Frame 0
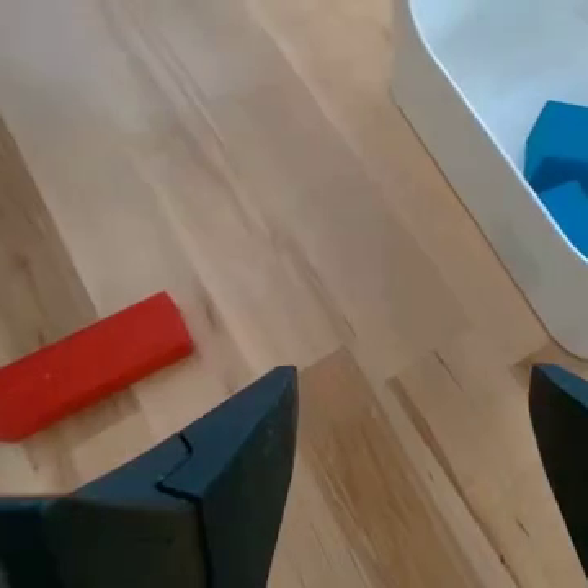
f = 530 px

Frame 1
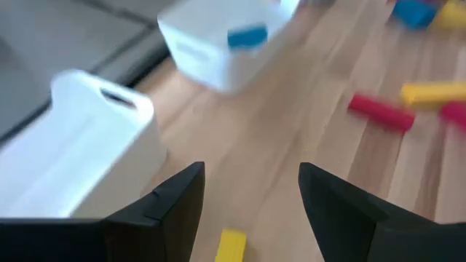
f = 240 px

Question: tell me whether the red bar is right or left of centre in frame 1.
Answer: right

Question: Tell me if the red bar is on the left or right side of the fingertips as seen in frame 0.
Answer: left

